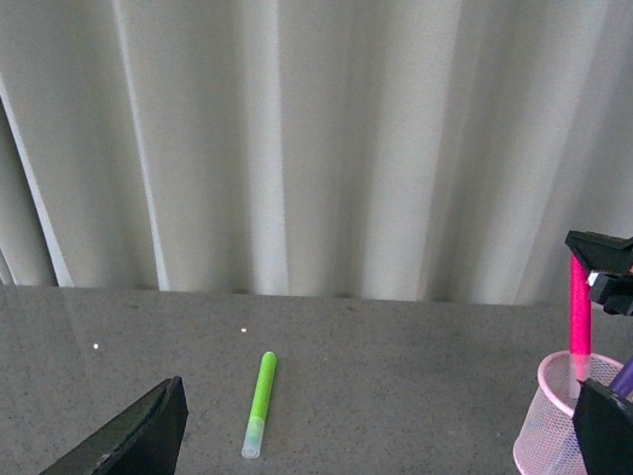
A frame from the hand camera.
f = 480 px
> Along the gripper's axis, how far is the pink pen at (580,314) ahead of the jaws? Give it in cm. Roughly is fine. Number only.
25
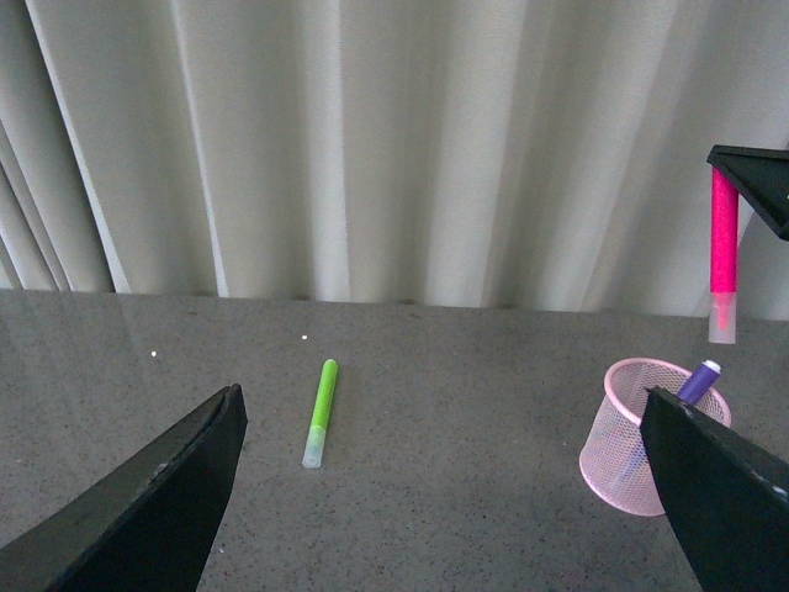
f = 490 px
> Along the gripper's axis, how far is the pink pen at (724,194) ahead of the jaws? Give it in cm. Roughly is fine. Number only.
19
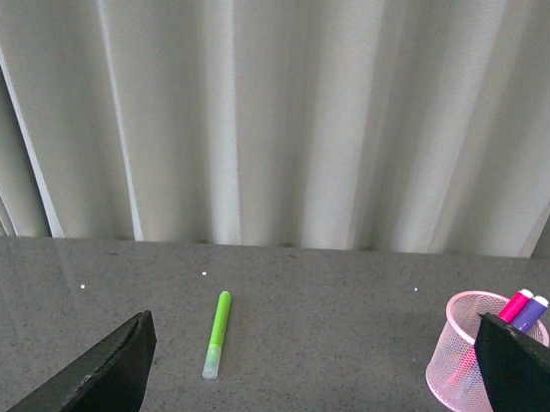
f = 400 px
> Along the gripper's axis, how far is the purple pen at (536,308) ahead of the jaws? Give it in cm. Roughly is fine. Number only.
19
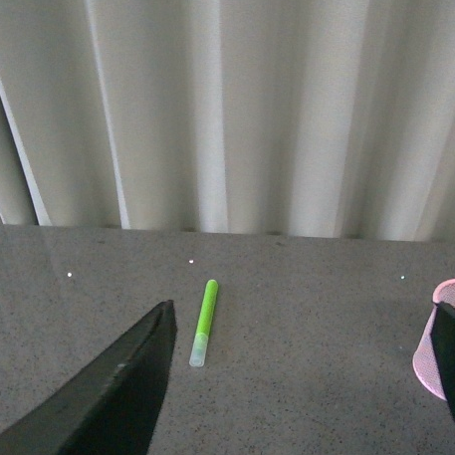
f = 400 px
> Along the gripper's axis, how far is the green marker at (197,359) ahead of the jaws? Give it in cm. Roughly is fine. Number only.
22
